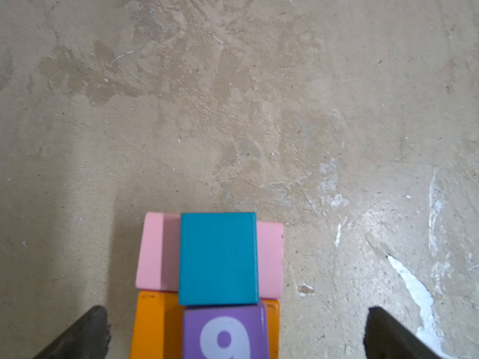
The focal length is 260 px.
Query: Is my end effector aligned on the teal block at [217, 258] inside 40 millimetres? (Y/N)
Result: Y
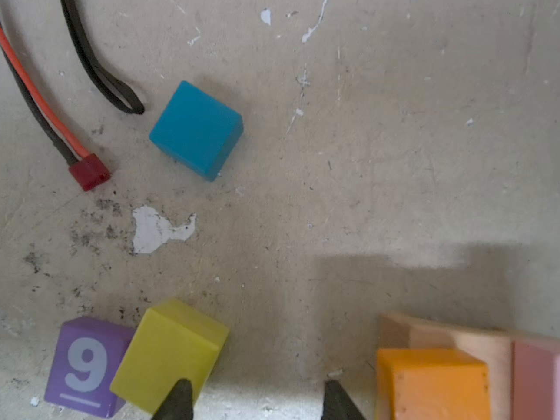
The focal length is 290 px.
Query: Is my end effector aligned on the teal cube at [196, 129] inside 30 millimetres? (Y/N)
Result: N
